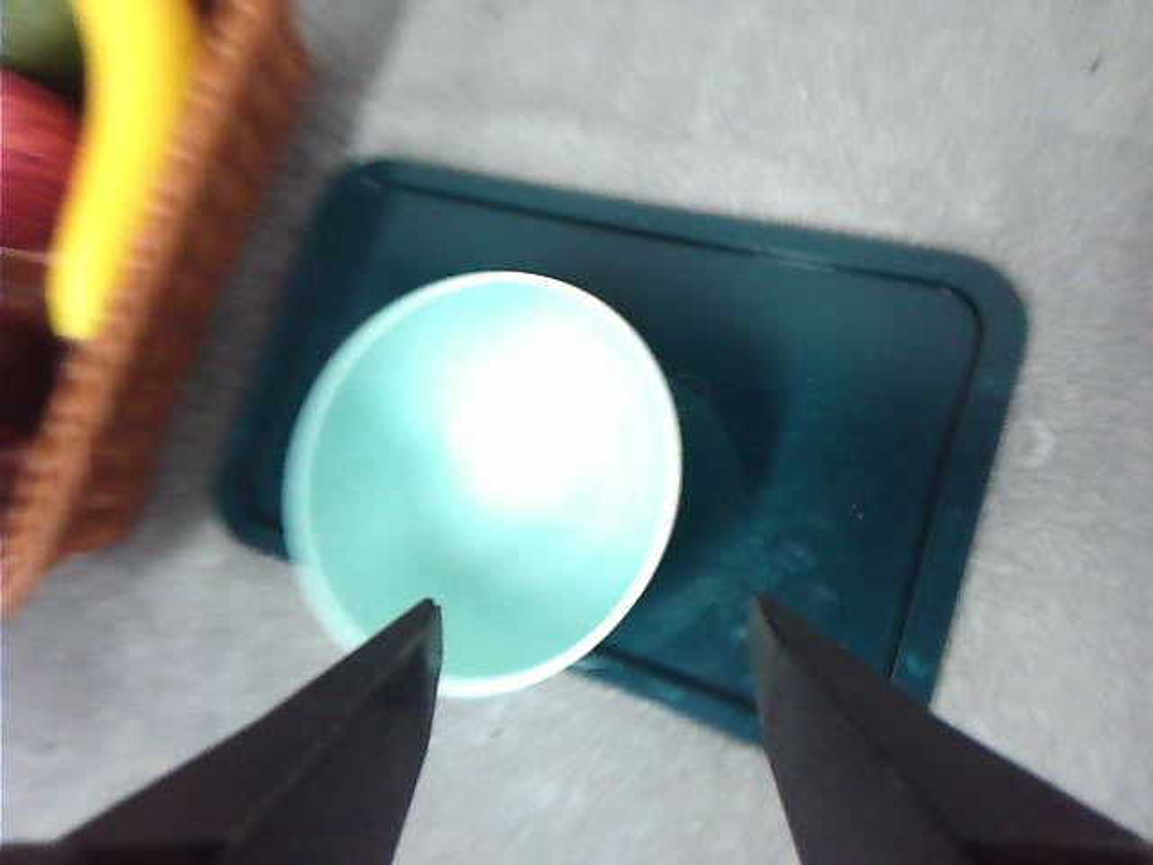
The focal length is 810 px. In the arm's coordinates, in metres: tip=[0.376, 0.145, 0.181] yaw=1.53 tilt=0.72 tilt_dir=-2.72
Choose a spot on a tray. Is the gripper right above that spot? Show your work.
Tray: pixel (842, 368)
Spot straight below the gripper: (755, 638)
Error right in the image ≈ 0.032 m
Error up in the image ≈ 0.084 m
Image right, in the arm's axes = (cos(yaw), sin(yaw)) = (cos(1.53), sin(1.53)) = (0.041, 0.999)
Image up, in the arm's axes = (-sin(yaw), cos(yaw)) = (-0.999, 0.041)
Move = error right · image right + error up · image up = 0.032 · (0.041, 0.999) + 0.084 · (-0.999, 0.041) = (-0.083, 0.035) m
Goal = tip + move = (0.376, 0.145) + (-0.083, 0.035) = (0.293, 0.180) m
Length of the move = √((-0.083)² + 0.035²) = 0.090 m
Lined up (within 0.02 m)? 0.090 ≥ 0.02, so no
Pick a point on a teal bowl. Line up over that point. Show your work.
Teal bowl: pixel (481, 467)
Spot straight below the gripper: (755, 638)
Error right in the image ≈ -0.093 m
Error up in the image ≈ 0.058 m
Image right, in the arm's axes = (cos(yaw), sin(yaw)) = (cos(1.53), sin(1.53)) = (0.041, 0.999)
Image up, in the arm's axes = (-sin(yaw), cos(yaw)) = (-0.999, 0.041)
Move = error right · image right + error up · image up = -0.093 · (0.041, 0.999) + 0.058 · (-0.999, 0.041) = (-0.062, -0.091) m
Goal = tip + move = (0.376, 0.145) + (-0.062, -0.091) = (0.314, 0.054) m
Length of the move = √((-0.062)² + (-0.091)²) = 0.110 m
Lined up before the move (within 0.02 m)? 0.110 ≥ 0.02, so no
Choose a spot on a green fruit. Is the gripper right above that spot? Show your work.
Green fruit: pixel (38, 44)
Spot straight below the gripper: (755, 638)
Error right in the image ≈ -0.274 m
Error up in the image ≈ 0.235 m
Image right, in the arm's axes = (cos(yaw), sin(yaw)) = (cos(1.53), sin(1.53)) = (0.041, 0.999)
Image up, in the arm's axes = (-sin(yaw), cos(yaw)) = (-0.999, 0.041)
Move = error right · image right + error up · image up = -0.274 · (0.041, 0.999) + 0.235 · (-0.999, 0.041) = (-0.246, -0.264) m
Goal = tip + move = (0.376, 0.145) + (-0.246, -0.264) = (0.130, -0.119) m
Length of the move = √((-0.246)² + (-0.264)²) = 0.361 m
Lined up (within 0.02 m)? 0.361 ≥ 0.02, so no
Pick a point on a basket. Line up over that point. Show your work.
Basket: pixel (85, 467)
Spot straight below the gripper: (755, 638)
Error right in the image ≈ -0.216 m
Error up in the image ≈ 0.054 m
Image right, in the arm's axes = (cos(yaw), sin(yaw)) = (cos(1.53), sin(1.53)) = (0.041, 0.999)
Image up, in the arm's axes = (-sin(yaw), cos(yaw)) = (-0.999, 0.041)
Move = error right · image right + error up · image up = -0.216 · (0.041, 0.999) + 0.054 · (-0.999, 0.041) = (-0.063, -0.214) m
Goal = tip + move = (0.376, 0.145) + (-0.063, -0.214) = (0.313, -0.069) m
Length of the move = √((-0.063)² + (-0.214)²) = 0.223 m
Lined up before the move (within 0.02 m)? 0.223 ≥ 0.02, so no
